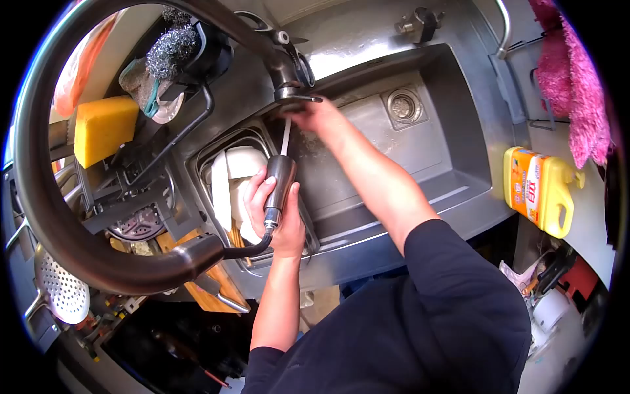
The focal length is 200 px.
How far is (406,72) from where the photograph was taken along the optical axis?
0.469 metres

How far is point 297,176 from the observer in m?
0.635

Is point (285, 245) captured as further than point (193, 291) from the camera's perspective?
No

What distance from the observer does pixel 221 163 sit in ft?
1.241

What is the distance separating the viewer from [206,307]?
601 millimetres

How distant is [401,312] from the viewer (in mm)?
211

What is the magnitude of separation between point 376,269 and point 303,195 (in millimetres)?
317

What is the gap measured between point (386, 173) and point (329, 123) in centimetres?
14.8

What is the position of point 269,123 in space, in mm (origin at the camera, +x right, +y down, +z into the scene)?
(-111, -194, 489)

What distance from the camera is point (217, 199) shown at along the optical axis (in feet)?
1.272

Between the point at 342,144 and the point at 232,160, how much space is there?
8.89 inches

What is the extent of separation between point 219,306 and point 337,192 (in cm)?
56.3

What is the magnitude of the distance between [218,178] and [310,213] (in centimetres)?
34.0

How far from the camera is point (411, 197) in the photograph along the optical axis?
300 mm

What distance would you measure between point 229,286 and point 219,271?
60mm

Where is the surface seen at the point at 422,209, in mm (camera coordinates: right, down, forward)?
(180, 17, 293)

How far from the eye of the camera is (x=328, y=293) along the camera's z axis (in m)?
1.393

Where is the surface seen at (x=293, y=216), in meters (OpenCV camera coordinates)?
(-0.028, 0.026, 0.307)

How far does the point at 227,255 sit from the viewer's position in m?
0.156
